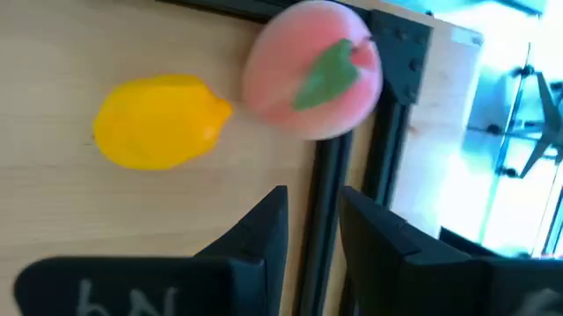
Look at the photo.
Query: Could you tell me the side and height adjustment to line the gripper up with the yellow lemon located at (161,118)?
Result: Left by 0.067 m; up by 0.025 m.
Query: how far is the green leaf located at (335,74) away from the gripper tips
Result: Approximately 0.060 m.
Query: fingertips to the yellow lemon located at (161,118), forward component along the gripper's axis only?
Result: Approximately 0.035 m.
